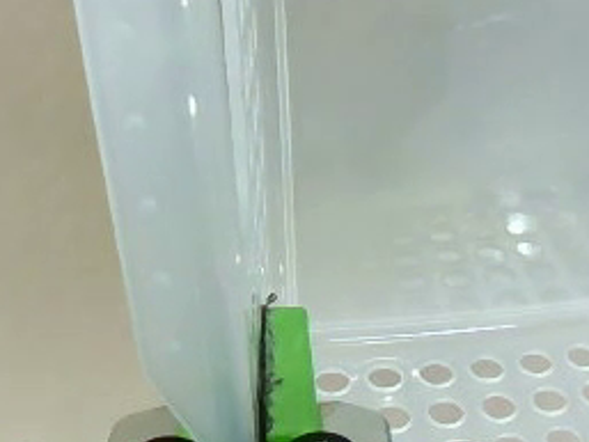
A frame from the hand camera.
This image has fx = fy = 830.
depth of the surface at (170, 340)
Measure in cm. approximately 9.4 centimeters
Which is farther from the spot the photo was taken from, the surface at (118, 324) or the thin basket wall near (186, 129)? the surface at (118, 324)
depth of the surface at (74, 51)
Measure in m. approximately 0.199 meters
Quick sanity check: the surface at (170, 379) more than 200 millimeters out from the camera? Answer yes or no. no
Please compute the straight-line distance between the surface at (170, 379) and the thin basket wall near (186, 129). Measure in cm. approximately 3.1 centimeters
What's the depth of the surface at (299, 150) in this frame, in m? approximately 0.208 meters
